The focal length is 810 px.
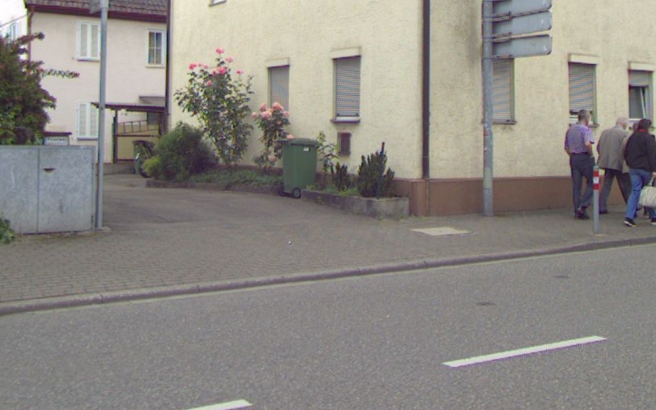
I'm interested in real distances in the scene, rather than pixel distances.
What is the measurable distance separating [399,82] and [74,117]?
62.6 feet

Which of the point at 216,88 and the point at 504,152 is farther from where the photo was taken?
the point at 216,88

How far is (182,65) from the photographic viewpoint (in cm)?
1980

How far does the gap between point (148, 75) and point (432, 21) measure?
19.6 metres

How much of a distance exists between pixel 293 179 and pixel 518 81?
437 cm

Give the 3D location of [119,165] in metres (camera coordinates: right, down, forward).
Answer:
(-6.96, -1.26, 26.30)

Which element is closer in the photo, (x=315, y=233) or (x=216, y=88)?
(x=315, y=233)

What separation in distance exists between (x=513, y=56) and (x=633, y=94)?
13.0 ft

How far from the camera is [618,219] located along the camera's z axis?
519 inches

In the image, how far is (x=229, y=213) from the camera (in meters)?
11.6

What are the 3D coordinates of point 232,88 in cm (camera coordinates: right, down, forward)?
(-214, -246, 1755)

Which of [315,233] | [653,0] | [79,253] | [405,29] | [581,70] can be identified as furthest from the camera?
[653,0]

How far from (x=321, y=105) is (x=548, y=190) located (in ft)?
14.4

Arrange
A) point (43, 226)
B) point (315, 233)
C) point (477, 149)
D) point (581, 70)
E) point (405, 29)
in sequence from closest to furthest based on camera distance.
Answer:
1. point (43, 226)
2. point (315, 233)
3. point (405, 29)
4. point (477, 149)
5. point (581, 70)

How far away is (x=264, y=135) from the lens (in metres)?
16.2

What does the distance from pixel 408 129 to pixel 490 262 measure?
4.27 meters

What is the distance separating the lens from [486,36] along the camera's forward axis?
1348 centimetres

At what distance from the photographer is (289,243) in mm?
9842

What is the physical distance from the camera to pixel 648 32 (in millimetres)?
16900

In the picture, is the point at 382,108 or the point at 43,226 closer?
the point at 43,226

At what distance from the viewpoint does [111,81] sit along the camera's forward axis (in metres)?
30.0

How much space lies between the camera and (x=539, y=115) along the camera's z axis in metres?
15.0

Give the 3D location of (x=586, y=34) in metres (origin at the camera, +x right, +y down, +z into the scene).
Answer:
(4.94, -3.17, 15.69)
